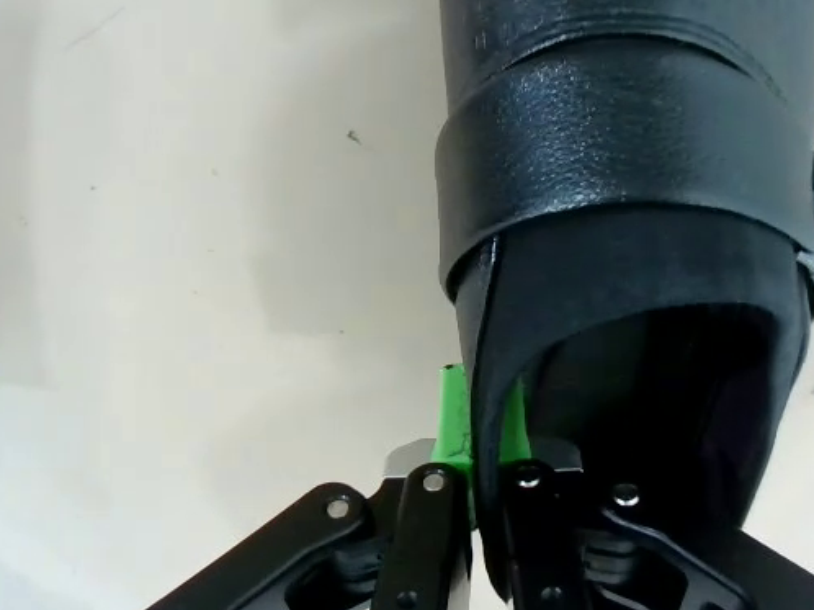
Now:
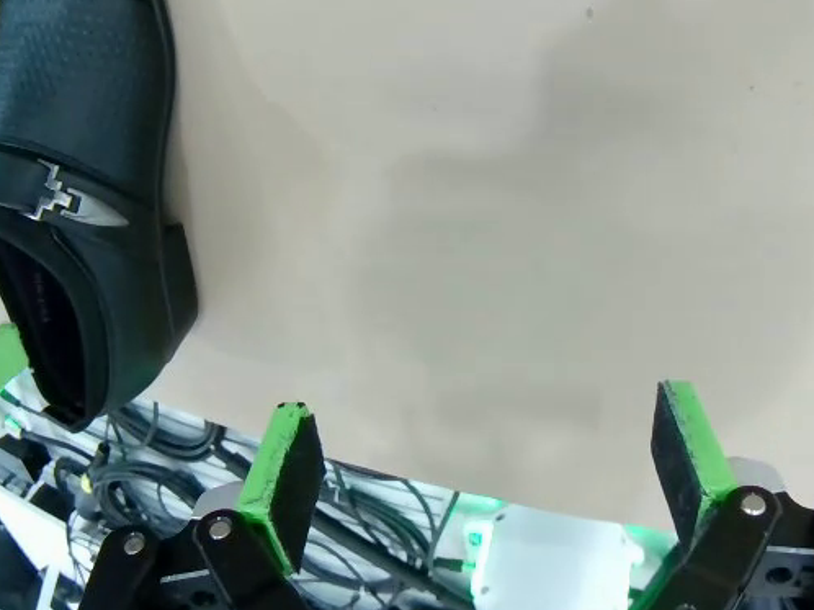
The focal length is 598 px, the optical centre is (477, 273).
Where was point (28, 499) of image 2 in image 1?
out of view
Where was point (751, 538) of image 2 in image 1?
on the gripper
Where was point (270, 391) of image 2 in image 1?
out of view
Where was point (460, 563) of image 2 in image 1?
out of view
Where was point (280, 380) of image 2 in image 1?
out of view
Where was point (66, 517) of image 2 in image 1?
out of view
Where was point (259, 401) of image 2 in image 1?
out of view
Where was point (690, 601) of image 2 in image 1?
on the gripper
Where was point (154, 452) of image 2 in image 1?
out of view
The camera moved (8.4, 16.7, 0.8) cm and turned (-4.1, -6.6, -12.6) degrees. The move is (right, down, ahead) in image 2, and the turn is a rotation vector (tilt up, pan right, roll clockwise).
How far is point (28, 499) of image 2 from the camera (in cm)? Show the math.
Same point in image 1: out of view, so can't triangulate
Depth by eye ≈ 79.6 cm
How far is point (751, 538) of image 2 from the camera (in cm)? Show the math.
Same point in image 1: it moves with the camera, so can't triangulate
Depth by eye ≈ 8.2 cm
